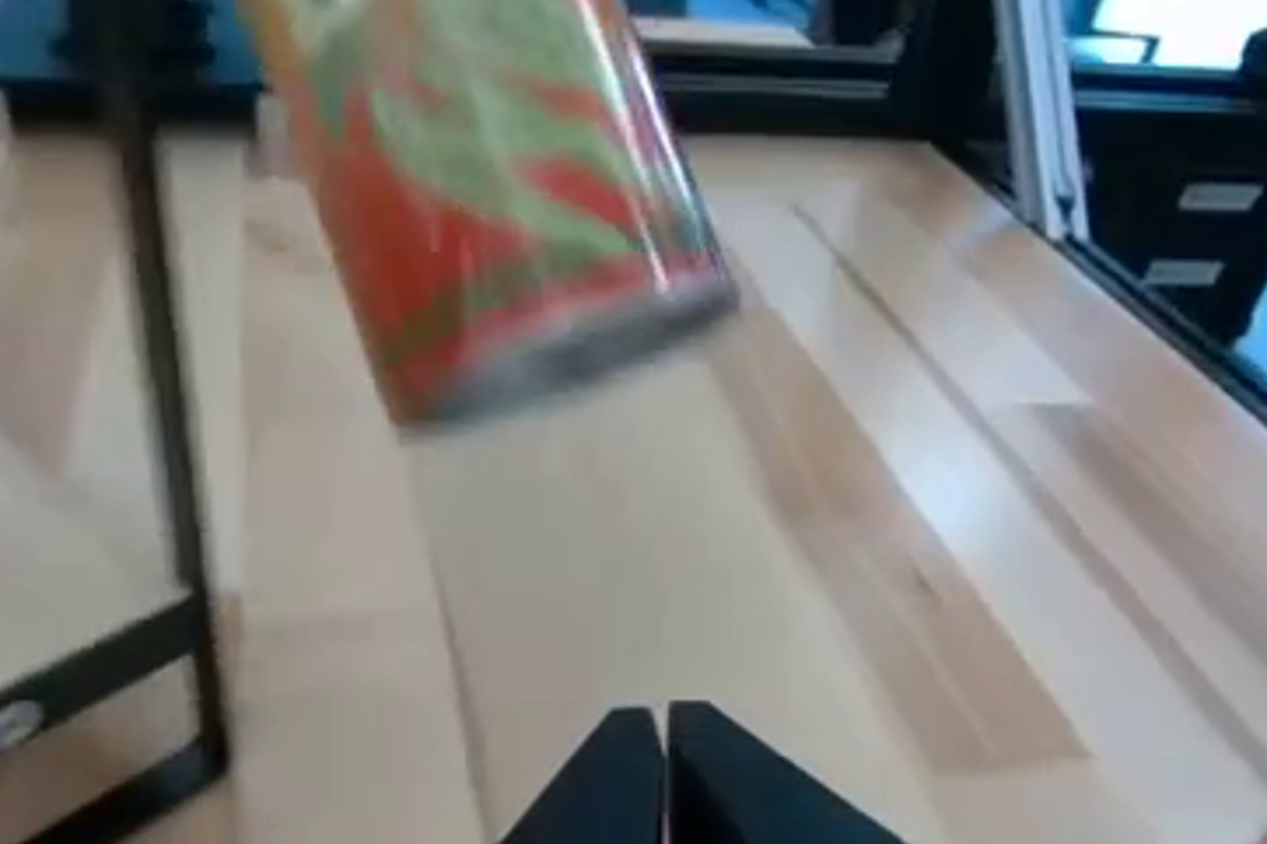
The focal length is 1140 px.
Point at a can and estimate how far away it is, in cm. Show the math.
Pixel: (439, 22)
Edges: (309, 187), (644, 65)
Span in the image = √((644 − 309)² + (187 − 65)²) = 357 px
True span ≈ 6.0 cm
Distance from the camera = focal length × true span / span in the image = 1140 × 6.0 / 357 = 19.2 cm
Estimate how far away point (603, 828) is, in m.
0.077
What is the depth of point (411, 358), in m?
0.190
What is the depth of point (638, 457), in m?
0.314
